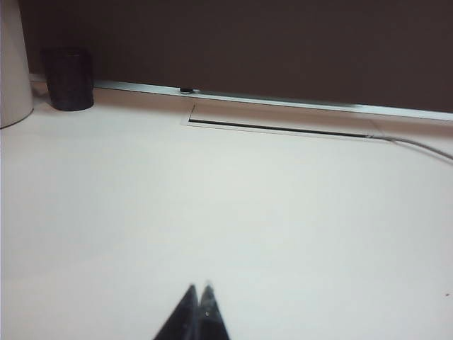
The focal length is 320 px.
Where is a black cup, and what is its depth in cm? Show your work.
Position in the image: (69, 78)
Endpoints: (65, 47), (71, 111)
Apparent size = √((71 − 65)² + (111 − 47)²) = 64 px
Physical size ≈ 11.1 cm
Distance = focal length × physical size / apparent size = 320 × 11.1 / 64 = 55.5 cm
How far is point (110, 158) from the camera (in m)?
0.470
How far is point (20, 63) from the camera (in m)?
0.520
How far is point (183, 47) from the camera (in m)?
0.652
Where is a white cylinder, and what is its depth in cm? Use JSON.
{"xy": [13, 64], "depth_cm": 50.0}
